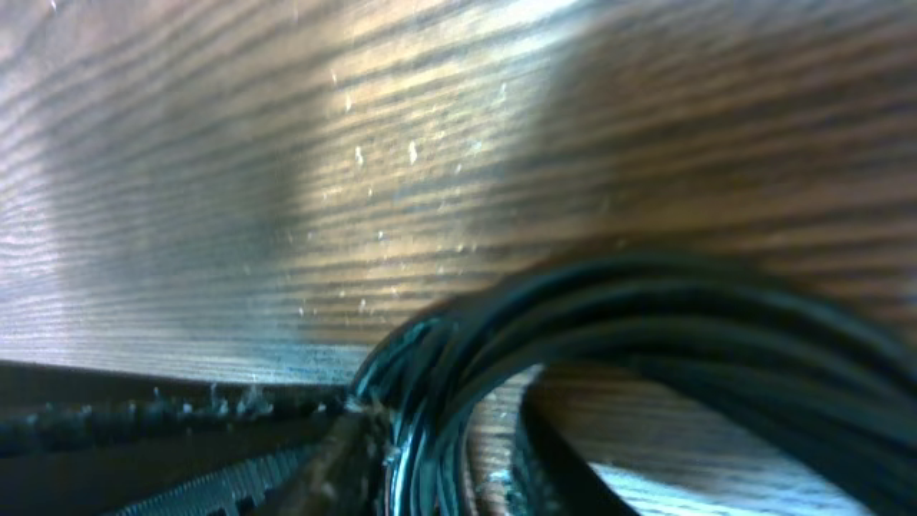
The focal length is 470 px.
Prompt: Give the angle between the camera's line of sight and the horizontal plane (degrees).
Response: 55 deg

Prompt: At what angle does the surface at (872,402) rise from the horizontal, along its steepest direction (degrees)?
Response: 3 deg

